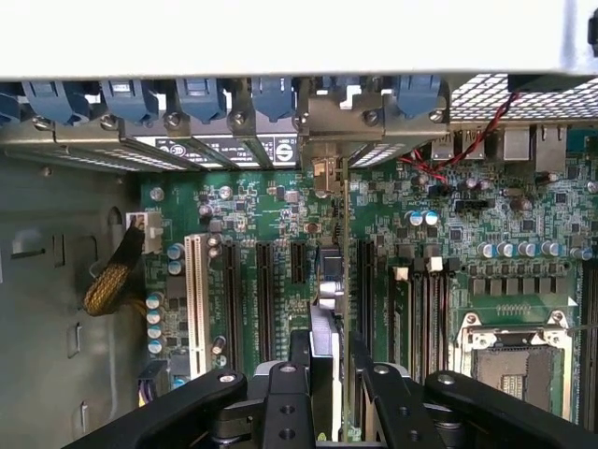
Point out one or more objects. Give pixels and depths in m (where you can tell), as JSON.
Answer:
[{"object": "CPU socket", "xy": [508, 359], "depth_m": 0.230}, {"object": "green motherboard", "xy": [280, 215], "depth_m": 0.225}, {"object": "gpu", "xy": [326, 281]}]

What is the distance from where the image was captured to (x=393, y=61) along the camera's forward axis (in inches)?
2.82

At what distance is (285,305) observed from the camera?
22.9 cm

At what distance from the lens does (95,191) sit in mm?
187

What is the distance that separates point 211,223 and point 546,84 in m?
0.179

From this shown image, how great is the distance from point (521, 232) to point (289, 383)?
7.73 inches

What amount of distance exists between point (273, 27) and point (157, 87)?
0.172 ft

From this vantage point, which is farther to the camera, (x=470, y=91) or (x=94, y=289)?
(x=94, y=289)

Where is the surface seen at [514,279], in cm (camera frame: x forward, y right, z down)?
(22.1, 13.1, 3.0)

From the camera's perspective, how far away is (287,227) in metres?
0.226

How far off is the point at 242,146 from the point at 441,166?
13.1cm

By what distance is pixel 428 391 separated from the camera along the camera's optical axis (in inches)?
3.87

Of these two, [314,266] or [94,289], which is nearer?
[94,289]

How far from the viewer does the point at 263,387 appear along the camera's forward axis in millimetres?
102

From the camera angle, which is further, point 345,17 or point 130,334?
point 130,334

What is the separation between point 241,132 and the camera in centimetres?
11.5

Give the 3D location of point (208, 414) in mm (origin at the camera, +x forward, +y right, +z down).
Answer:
(92, -22, 47)

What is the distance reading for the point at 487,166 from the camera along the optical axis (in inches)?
8.78
